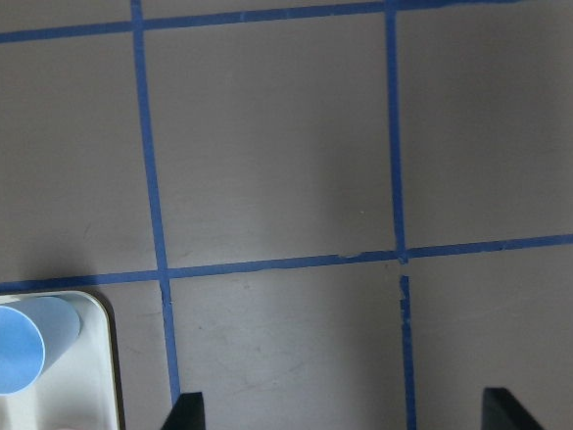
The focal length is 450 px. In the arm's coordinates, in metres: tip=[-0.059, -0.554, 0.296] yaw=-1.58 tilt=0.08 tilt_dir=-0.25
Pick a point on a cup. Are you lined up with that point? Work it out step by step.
Cup: at (19, 353)
Where the gripper would land: (315, 282)
Error right in the picture ≈ -0.272 m
Error up in the picture ≈ -0.052 m
Picture right, in the arm's axes = (cos(yaw), sin(yaw)) = (cos(-1.58), sin(-1.58)) = (-0.009, -1.000)
Picture up, in the arm's axes = (-sin(yaw), cos(yaw)) = (1.000, -0.009)
Move = error right × picture right + error up × picture up = -0.272 × (-0.009, -1.000) + (-0.052) × (1.000, -0.009) = (-0.050, 0.272) m
New position = tip + move = (-0.059, -0.554) + (-0.050, 0.272) = (-0.109, -0.282) m
Length of the move = √((-0.050)² + 0.272²) = 0.277 m
Lined up (within 0.02 m)? 0.277 ≥ 0.02, so no
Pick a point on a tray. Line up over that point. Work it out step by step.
Tray: at (72, 396)
Where the gripper would land: (315, 282)
Error right in the picture ≈ -0.251 m
Error up in the picture ≈ -0.111 m
Picture right, in the arm's axes = (cos(yaw), sin(yaw)) = (cos(-1.58), sin(-1.58)) = (-0.009, -1.000)
Picture up, in the arm's axes = (-sin(yaw), cos(yaw)) = (1.000, -0.009)
Move = error right × picture right + error up × picture up = -0.251 × (-0.009, -1.000) + (-0.111) × (1.000, -0.009) = (-0.109, 0.252) m
New position = tip + move = (-0.059, -0.554) + (-0.109, 0.252) = (-0.168, -0.302) m
Length of the move = √((-0.109)² + 0.252²) = 0.275 m
Already lined up (within 0.02 m)? 0.275 ≥ 0.02, so no
